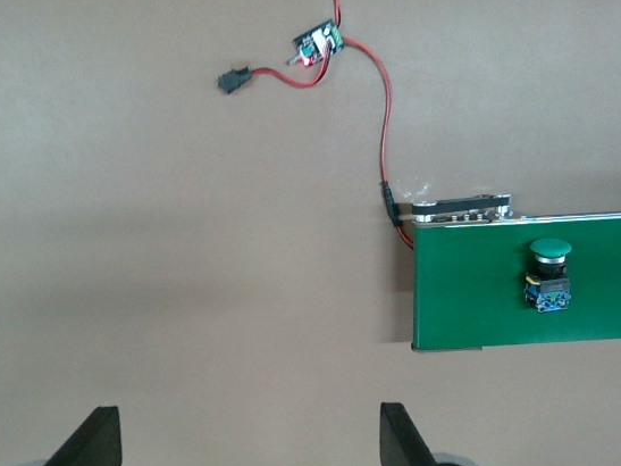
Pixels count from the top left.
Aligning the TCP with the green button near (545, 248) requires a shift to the right.
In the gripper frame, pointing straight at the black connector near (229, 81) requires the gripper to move up.
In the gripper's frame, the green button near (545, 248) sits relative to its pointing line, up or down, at 3.4 centimeters up.
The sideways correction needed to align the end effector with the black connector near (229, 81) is 4.9 centimeters to the left.
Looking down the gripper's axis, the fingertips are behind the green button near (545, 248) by 32.3 centimeters.
